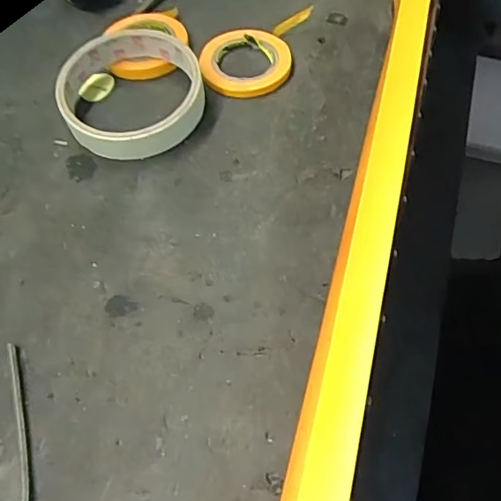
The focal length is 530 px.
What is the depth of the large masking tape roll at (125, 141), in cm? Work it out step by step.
Edge pixels: (54, 94), (205, 94)
Actual span ≈ 9.1 cm
Span in the image = 205 - 54 = 151 px
Depth = focal length × actual span / span in the image = 530 × 9.1 / 151 = 31.9 cm
